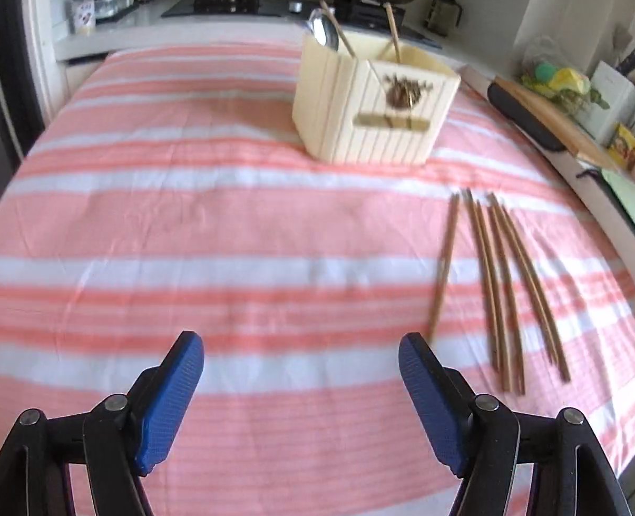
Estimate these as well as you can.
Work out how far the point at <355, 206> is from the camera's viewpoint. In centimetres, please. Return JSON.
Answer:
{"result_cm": 30.9}
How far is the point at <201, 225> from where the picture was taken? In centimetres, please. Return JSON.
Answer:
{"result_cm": 25.9}
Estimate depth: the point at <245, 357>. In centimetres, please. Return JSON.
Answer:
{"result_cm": 20.0}
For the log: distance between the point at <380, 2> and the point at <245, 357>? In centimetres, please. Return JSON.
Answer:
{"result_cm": 101.4}
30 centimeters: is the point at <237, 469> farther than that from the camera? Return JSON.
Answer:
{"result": false}
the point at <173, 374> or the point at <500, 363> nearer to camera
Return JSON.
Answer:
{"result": "point at <173, 374>"}
